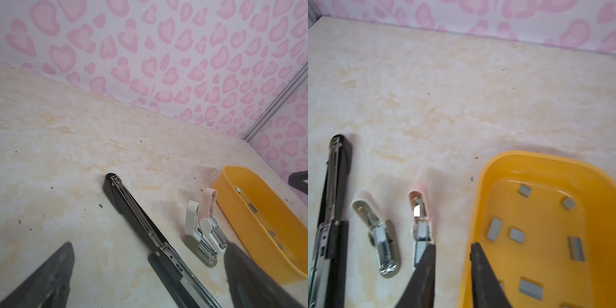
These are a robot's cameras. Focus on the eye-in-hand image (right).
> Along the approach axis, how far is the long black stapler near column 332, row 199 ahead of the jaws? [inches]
5.5 inches.
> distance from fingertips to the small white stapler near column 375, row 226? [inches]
6.8 inches.
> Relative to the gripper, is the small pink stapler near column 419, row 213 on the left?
Yep.
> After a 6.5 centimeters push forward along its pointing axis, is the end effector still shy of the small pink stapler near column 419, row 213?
Yep.
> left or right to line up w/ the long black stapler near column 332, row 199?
Left.
